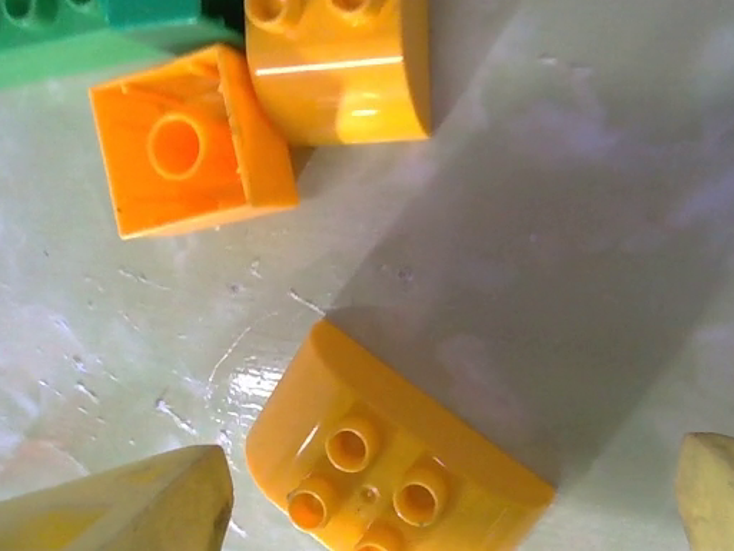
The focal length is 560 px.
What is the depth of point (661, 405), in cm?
11.2
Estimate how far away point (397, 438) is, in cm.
10.5
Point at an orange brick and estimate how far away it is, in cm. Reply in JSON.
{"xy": [369, 465], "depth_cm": 10.6}
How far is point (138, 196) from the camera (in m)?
0.112
